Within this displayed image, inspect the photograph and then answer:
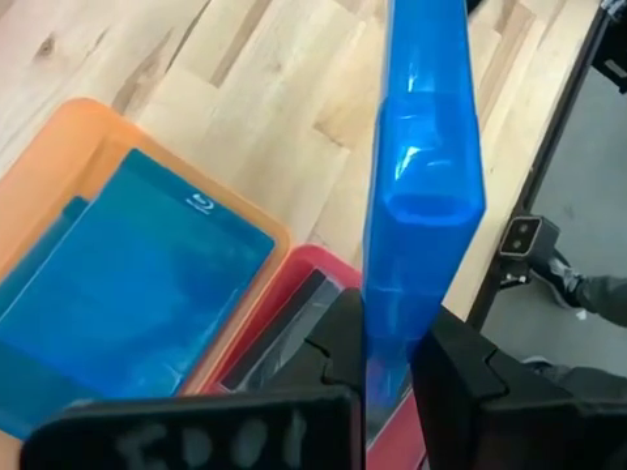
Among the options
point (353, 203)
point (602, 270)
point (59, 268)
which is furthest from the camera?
point (602, 270)

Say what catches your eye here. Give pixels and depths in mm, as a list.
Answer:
- orange tray (15, 248): 355 mm

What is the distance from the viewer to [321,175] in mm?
403

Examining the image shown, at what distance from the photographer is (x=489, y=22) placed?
1.447ft

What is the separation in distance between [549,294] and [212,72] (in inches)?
56.34

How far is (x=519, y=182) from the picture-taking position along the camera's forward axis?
443 millimetres

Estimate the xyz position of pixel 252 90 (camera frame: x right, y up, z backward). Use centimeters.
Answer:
(-5.4, 13.1, -39.3)

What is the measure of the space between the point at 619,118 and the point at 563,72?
1.373 m

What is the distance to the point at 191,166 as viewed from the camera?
1.241 feet

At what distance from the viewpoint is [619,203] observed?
1.477 meters

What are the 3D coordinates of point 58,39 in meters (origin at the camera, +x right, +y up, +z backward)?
(-0.206, 0.159, -0.366)

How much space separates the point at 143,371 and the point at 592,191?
1.621 metres

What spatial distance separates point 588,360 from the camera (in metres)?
1.439

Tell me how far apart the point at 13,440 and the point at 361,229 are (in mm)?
328

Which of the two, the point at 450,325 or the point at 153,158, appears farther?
the point at 153,158

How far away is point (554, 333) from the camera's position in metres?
1.418

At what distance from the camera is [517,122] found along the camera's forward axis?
0.444m

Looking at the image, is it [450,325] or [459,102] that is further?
[450,325]
